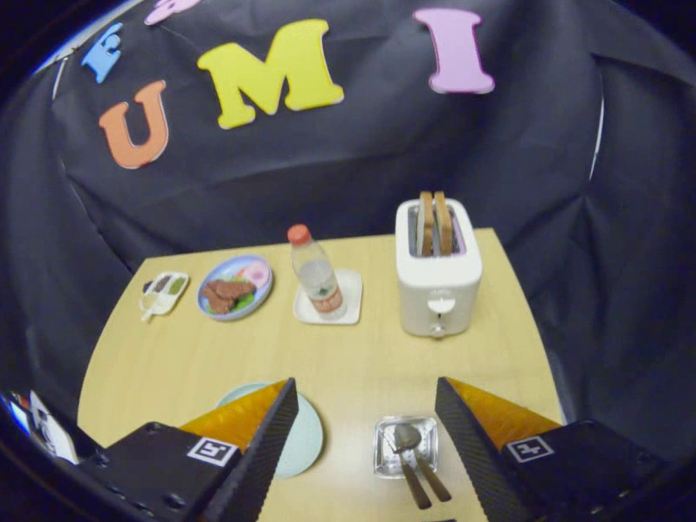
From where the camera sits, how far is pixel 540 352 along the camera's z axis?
1.217 feet

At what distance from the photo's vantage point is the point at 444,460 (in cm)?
27.4

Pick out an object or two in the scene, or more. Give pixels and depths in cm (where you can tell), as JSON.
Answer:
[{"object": "wire cutlery holder", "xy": [406, 446]}, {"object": "pale round plate", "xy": [301, 438], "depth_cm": 33.6}, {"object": "small white dish", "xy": [164, 293], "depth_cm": 64.1}, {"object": "wooden table", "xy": [361, 355], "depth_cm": 45.1}, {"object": "small white square tray", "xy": [351, 300], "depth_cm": 54.2}, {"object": "red-capped plastic bottle", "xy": [317, 275], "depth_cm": 42.1}]

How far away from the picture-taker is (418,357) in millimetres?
428

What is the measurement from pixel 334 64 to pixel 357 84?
3.45 inches

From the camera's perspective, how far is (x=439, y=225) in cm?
38.4

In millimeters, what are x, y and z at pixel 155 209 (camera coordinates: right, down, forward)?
(-683, -207, 786)

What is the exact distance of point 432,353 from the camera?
16.80 inches

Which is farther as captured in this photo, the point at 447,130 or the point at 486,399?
the point at 447,130

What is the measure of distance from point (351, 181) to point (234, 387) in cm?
61.8

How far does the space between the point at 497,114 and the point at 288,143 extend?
53.5cm

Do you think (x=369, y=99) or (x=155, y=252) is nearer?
(x=369, y=99)

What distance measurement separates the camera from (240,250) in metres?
0.762

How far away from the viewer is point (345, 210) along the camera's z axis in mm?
776

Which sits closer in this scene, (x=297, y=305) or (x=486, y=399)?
(x=486, y=399)

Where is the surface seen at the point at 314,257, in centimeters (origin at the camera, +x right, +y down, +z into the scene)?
(-4.8, -0.7, 40.3)

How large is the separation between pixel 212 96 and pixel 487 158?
761mm

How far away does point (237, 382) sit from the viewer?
43.6 centimetres
